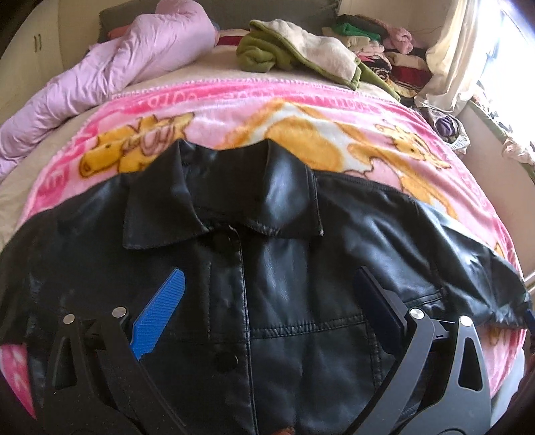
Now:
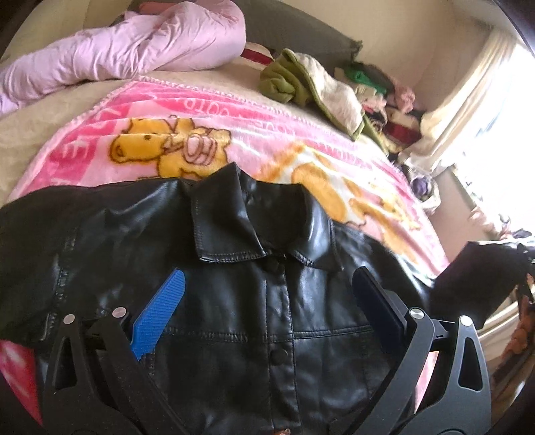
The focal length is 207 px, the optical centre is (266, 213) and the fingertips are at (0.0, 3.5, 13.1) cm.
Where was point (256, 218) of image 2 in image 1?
[208, 190]
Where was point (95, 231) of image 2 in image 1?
[54, 240]
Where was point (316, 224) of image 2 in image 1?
[284, 181]
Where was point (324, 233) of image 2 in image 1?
[298, 190]
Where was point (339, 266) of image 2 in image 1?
[319, 231]
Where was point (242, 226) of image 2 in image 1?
[179, 203]
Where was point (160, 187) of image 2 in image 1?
[105, 186]
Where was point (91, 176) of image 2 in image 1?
[66, 196]
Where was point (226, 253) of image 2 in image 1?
[159, 237]
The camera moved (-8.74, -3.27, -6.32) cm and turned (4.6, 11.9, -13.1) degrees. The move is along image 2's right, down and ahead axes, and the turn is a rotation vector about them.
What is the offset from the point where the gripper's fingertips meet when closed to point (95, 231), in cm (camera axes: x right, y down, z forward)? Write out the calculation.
Same point in image 1: (54, 240)
Lens distortion: too large to triangulate
Depth ≈ 13.7 cm
Right of the camera ≈ -15.3 cm
Down from the camera ≈ 1.6 cm
From the fingertips = (right, down, depth) - fingertips = (-15.3, 1.6, 13.7) - (0.0, 3.5, 13.1) = (-15.3, -1.9, 0.6) cm
If I closed now, would that point be between the fingertips? no
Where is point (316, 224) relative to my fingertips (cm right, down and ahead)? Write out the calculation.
Same point in image 1: (284, 181)
Lens distortion: small
Corrected for the turn = (284, 181) rotated by (-4.6, -11.9, 13.1) degrees = (246, 198)
Parallax in x = 246 - 316 = -70 px
Pixels from centre = 246 - 266 = -20 px
Depth = (focal length × move right - pixels from centre × move ahead) / parallax = (207 × (-8.74) - (-20) × (-6.32)) / (-70) = (-1809.18 - 126.4) / (-70) = -1935.58 / (-70) = 27.7 cm
Right of the camera = (x - centre x) × depth / focal length = (316 - 266) × 27.7 / 207 = 6.7 cm
Down from the camera = (y - centre y) × depth / focal length = (224 - 213) × 27.7 / 207 = 1.5 cm
From the fingertips = (right, down, depth) - fingertips = (6.7, 1.5, 27.7) - (0.0, 3.5, 13.1) = (6.7, -2.0, 14.6) cm
If I closed now, would that point be between the fingertips? no
